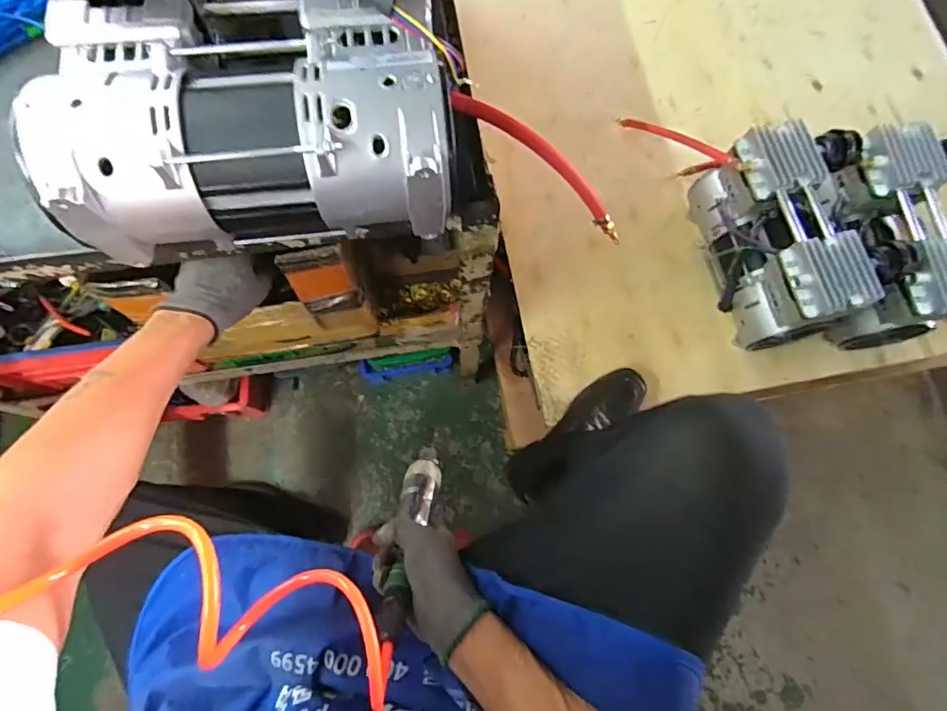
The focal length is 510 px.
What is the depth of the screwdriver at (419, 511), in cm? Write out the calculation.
Edge pixels: (430, 447), (384, 641)
Physical size across the line of sight ≈ 21.0 cm
Size in pixels = √((430 − 384)² + (641 − 447)²) = 199 px
Depth = focal length × physical size ÷ size in pixels = 510 × 21.0 ÷ 199 = 53.8 cm
